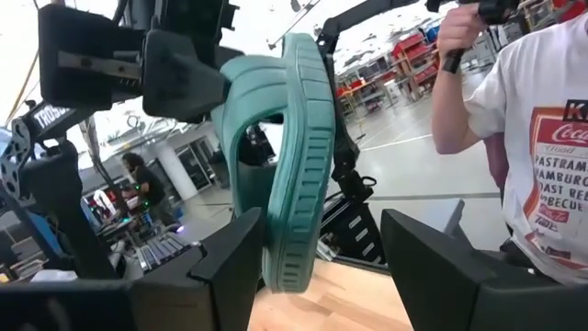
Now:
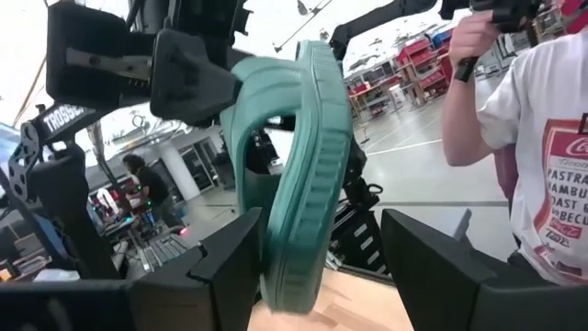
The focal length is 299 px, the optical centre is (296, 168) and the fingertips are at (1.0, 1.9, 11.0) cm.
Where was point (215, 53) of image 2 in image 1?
[204, 53]
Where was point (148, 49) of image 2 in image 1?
[137, 45]
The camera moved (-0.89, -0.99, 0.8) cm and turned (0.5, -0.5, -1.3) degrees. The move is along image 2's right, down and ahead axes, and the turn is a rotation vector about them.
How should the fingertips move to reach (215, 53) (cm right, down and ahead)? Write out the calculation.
Match in image 1: (204, 53)
Lens distortion: small
Corrected for the turn = (204, 53) rotated by (-0.5, 0.5, 1.3) degrees = (210, 54)
Disparity in x = 210 - 215 = -5 px, too small to triangulate
Estimated depth ≈ 24.0 cm
Right of the camera = (x - centre x) · depth / focal length = (215 - 296) · 24.0 / 299 = -6.5 cm
Down from the camera = (y - centre y) · depth / focal length = (53 - 168) · 24.0 / 299 = -9.2 cm
From the fingertips = (right, down, depth) - fingertips = (-6.5, -9.2, 24.0) - (1.0, 1.9, 11.0) = (-7.5, -11.1, 13.0) cm
Would closing now pinch that exact spot? no
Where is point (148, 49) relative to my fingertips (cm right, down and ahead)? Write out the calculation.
Match in image 1: (137, 45)
Lens distortion: small
Corrected for the turn = (137, 45) rotated by (-0.5, 0.5, 1.3) degrees = (144, 45)
Disparity in x = 144 - 148 = -4 px, too small to triangulate
Estimated depth ≈ 20.6 cm
Right of the camera ≈ -10.4 cm
Down from the camera ≈ -8.3 cm
From the fingertips = (right, down, depth) - fingertips = (-10.4, -8.3, 20.6) - (1.0, 1.9, 11.0) = (-11.4, -10.2, 9.6) cm
Would closing now pinch that exact spot? no
